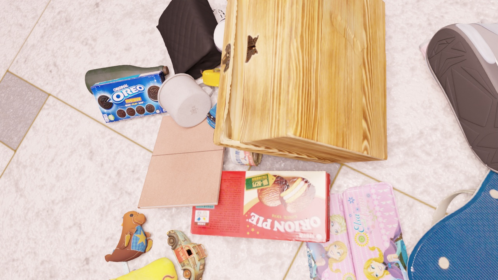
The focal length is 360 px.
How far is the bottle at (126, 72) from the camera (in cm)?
75.0
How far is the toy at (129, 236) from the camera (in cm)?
68.1
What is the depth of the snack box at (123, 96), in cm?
72.6
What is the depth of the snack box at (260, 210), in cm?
61.7
